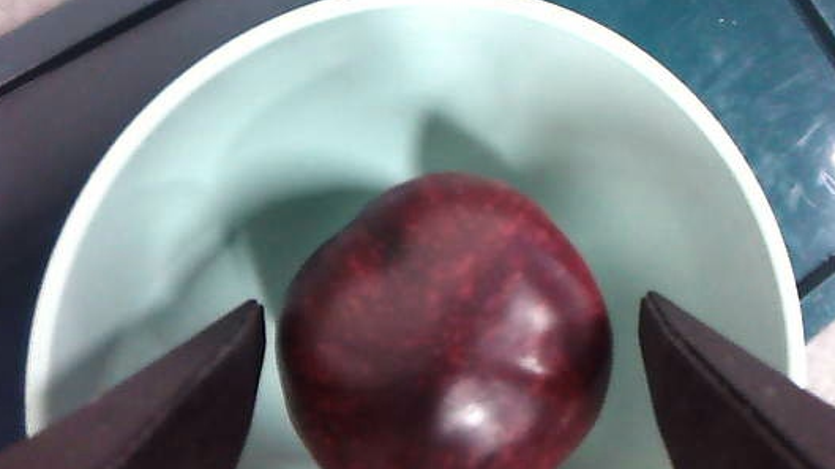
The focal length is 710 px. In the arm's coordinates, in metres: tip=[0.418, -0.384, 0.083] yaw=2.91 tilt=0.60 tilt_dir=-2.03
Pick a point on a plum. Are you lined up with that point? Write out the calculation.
Plum: pixel (444, 343)
Where the gripper would land if lowered vertically: (461, 316)
Error right in the image ≈ -0.005 m
Error up in the image ≈ -0.003 m
Image right, in the arm's axes = (cos(yaw), sin(yaw)) = (cos(2.91), sin(2.91)) = (-0.973, 0.230)
Image up, in the arm's axes = (-sin(yaw), cos(yaw)) = (-0.230, -0.973)
Move = error right × image right + error up × image up = -0.005 × (-0.973, 0.230) + (-0.003) × (-0.230, -0.973) = (0.006, 0.002) m
Goal = tip + move = (0.418, -0.384) + (0.006, 0.002) = (0.424, -0.382) m
Distance to move = √(0.006² + 0.002²) = 0.006 m
Lined up (within 0.02 m)? 0.006 < 0.02, so yes
